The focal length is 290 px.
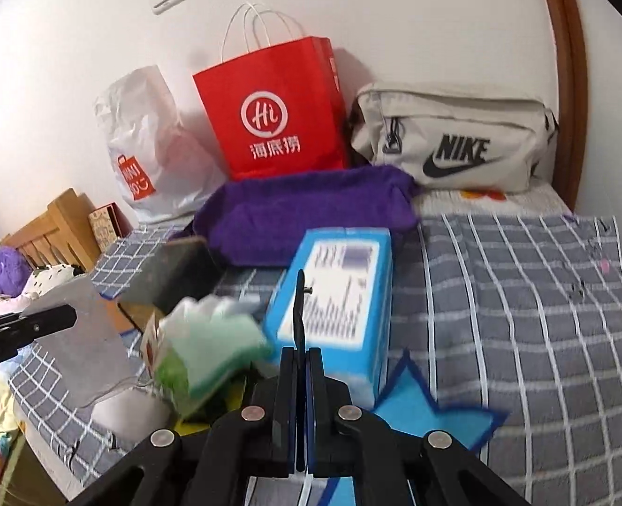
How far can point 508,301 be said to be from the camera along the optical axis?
0.777 feet

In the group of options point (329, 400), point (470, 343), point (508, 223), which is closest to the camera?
point (329, 400)

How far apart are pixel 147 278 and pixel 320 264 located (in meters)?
0.207

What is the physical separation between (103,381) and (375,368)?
213 millimetres

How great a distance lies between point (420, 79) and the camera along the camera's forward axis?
45.7 cm

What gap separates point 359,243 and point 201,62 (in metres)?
0.555

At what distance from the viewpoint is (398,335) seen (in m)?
0.247

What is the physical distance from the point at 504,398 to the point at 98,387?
32.5 cm

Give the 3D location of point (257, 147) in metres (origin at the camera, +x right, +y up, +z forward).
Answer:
(-0.096, 0.195, 0.500)

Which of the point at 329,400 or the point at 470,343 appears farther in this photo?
the point at 470,343

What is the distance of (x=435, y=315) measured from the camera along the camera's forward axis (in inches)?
9.92

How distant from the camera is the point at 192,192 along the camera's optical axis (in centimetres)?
53.3

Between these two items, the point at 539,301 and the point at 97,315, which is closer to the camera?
the point at 97,315

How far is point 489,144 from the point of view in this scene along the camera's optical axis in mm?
368

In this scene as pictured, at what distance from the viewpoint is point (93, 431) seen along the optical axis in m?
0.203

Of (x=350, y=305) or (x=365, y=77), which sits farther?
(x=365, y=77)

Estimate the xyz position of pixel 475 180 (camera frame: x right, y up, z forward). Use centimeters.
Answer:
(26.6, 12.3, 40.5)

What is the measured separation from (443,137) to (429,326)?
0.985 ft

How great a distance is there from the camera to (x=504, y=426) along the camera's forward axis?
0.488 feet

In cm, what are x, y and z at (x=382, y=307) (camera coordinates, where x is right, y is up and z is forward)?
(5.7, -4.2, 22.1)

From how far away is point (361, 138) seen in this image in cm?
47.2

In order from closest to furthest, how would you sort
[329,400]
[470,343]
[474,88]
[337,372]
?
[329,400], [337,372], [470,343], [474,88]

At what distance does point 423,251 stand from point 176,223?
0.468 m
